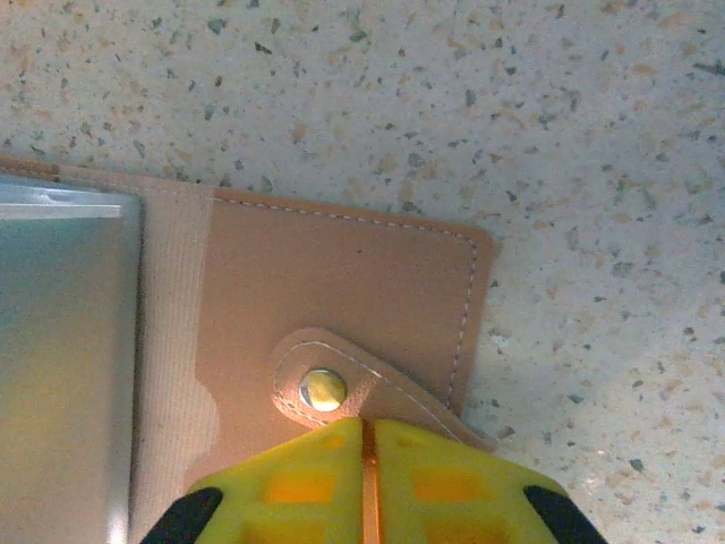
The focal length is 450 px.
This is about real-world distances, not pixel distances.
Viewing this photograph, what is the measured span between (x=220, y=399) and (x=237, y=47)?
0.262 ft

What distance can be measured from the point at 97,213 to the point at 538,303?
93mm

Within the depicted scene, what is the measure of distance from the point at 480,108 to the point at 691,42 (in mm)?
37

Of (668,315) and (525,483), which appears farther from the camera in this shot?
(668,315)

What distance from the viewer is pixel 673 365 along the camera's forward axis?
0.279 ft

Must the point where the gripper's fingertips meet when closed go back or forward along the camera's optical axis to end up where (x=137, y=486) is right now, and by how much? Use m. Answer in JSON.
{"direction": "forward", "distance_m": 0.022}

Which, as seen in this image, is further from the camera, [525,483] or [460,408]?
[460,408]

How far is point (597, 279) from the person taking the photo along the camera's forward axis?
86 millimetres

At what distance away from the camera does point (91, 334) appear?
95 mm

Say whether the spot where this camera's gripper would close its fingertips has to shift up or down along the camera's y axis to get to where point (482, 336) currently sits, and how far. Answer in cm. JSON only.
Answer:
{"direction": "up", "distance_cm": 2.2}

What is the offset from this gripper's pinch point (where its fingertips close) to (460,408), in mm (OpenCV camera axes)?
(19, -7, 1)

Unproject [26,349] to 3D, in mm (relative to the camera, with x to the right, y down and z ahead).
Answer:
(-64, 14, 84)

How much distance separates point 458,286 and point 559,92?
42mm

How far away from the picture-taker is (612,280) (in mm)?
86

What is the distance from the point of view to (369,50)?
0.09 metres

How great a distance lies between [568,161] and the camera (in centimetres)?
8.5

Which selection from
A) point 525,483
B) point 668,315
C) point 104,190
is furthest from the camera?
point 104,190

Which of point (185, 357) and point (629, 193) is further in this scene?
point (185, 357)

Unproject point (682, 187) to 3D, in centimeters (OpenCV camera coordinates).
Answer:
(5.9, -1.6, 8.1)

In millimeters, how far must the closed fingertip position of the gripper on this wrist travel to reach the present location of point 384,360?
17

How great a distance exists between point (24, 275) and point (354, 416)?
0.227 feet

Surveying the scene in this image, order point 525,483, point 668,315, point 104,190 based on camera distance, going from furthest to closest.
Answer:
1. point 104,190
2. point 668,315
3. point 525,483

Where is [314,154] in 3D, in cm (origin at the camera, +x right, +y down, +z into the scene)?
(-1.1, -2.6, 9.5)

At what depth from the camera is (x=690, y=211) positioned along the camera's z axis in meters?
0.08

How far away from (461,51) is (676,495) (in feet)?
0.32

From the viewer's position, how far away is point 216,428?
0.11 metres

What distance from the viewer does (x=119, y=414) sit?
105mm
